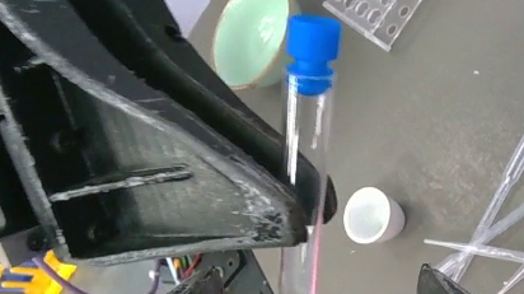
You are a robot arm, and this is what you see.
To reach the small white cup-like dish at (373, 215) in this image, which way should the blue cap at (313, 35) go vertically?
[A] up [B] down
B
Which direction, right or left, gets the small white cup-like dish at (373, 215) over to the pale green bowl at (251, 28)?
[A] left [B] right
A
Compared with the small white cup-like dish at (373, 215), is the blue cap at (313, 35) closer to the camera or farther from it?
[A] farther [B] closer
B
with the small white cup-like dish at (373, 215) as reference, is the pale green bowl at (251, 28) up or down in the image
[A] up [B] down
A
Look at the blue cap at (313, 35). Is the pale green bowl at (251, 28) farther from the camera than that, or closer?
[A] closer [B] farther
B
